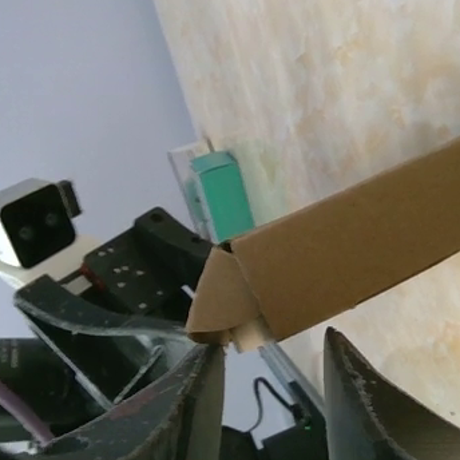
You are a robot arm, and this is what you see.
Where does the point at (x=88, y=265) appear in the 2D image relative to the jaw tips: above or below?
above
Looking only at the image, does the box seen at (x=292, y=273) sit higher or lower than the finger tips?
higher
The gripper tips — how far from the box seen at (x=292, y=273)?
~1.1 inches
